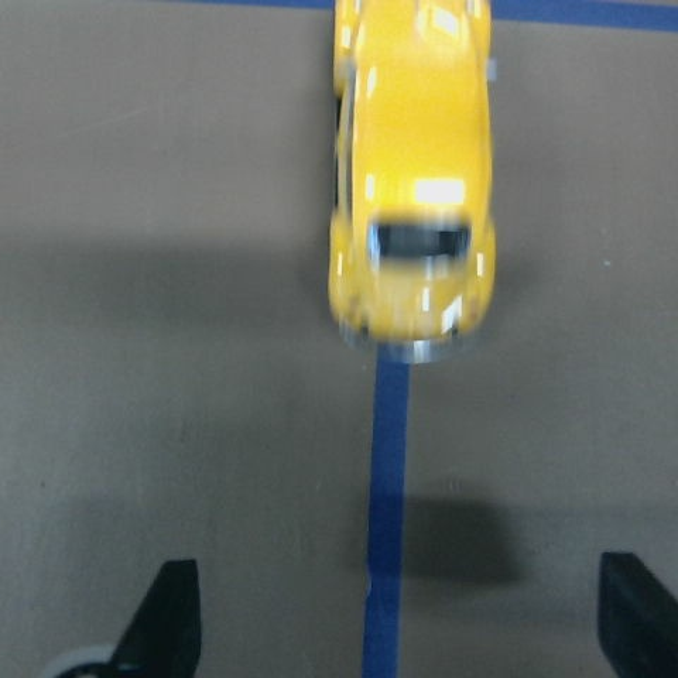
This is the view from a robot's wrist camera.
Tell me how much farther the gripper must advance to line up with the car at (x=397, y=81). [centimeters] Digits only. 4.0
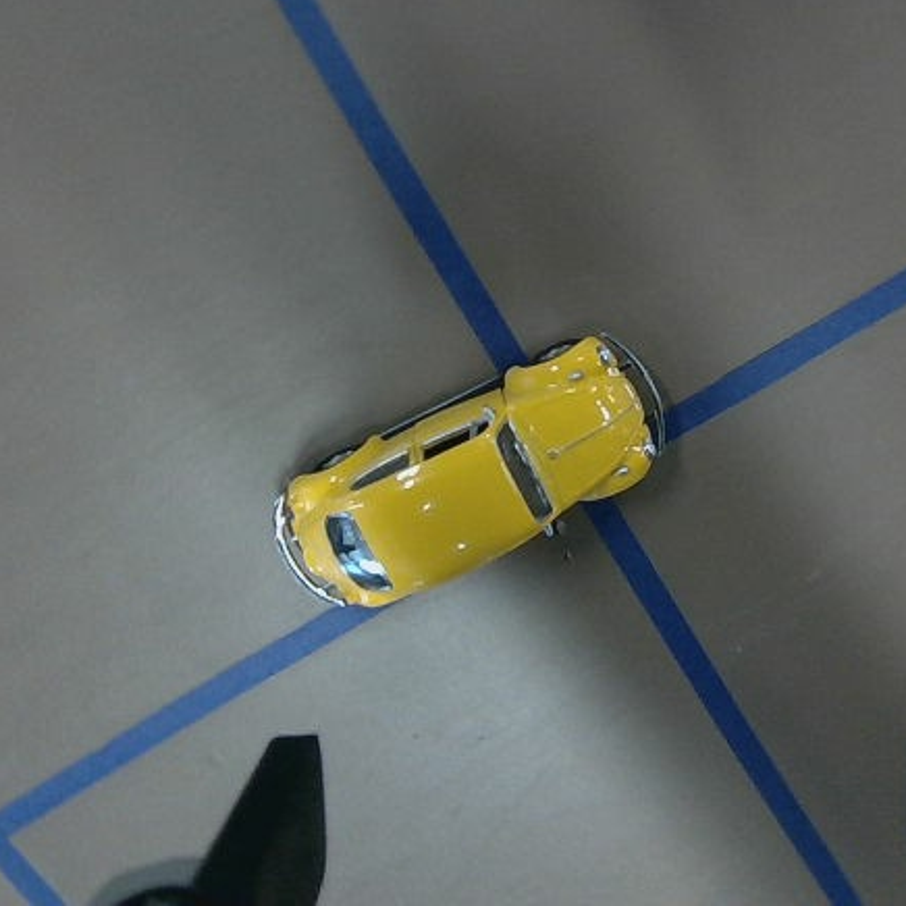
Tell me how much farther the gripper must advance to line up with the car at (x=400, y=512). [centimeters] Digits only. 11.8
